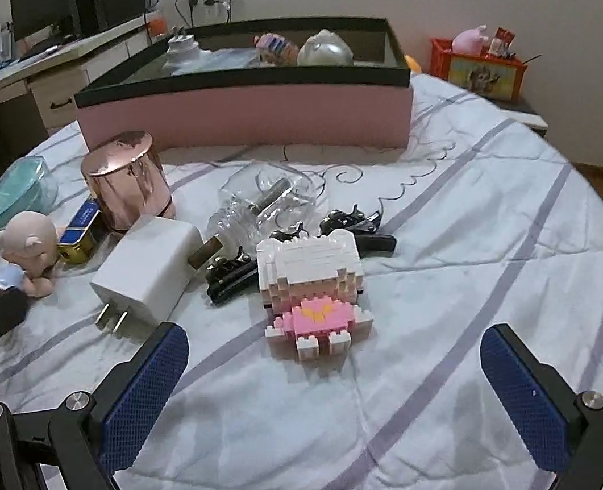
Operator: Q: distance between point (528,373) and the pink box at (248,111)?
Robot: 9.0 inches
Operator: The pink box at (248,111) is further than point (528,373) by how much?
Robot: 6.3 inches
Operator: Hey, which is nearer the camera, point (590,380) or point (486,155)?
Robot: point (590,380)
